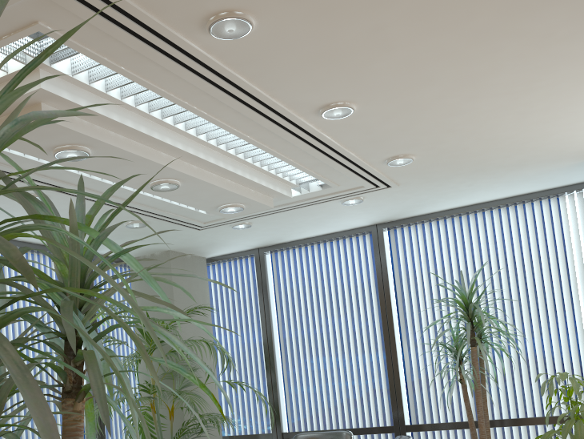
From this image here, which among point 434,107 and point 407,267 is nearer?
point 434,107

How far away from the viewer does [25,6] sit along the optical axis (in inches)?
121

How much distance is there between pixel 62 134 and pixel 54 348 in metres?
3.03

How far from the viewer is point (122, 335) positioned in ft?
27.5

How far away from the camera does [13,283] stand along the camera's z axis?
1.13m

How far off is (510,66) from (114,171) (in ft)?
8.26

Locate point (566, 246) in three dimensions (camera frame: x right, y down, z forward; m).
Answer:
(2.77, 0.28, 7.32)

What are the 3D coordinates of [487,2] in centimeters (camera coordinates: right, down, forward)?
(91, -100, 355)

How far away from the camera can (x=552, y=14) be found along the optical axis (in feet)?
12.3

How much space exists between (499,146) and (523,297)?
2258 mm

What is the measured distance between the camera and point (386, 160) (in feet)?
19.0

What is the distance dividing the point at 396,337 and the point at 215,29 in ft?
16.9

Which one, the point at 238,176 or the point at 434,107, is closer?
the point at 434,107

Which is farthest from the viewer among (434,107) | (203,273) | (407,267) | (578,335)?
(203,273)

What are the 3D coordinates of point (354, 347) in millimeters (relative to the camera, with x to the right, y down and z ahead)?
(718, 1464, 8056)

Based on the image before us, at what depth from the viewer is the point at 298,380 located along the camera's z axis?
8.29 meters

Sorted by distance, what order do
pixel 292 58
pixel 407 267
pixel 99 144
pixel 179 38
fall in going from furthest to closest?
pixel 407 267
pixel 99 144
pixel 292 58
pixel 179 38

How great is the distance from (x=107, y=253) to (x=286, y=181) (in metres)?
4.68

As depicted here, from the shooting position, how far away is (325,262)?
8.38 meters

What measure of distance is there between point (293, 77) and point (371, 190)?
8.69 feet

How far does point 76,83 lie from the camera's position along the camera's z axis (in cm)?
383

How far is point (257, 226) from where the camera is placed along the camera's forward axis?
7.55m

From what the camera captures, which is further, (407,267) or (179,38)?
(407,267)
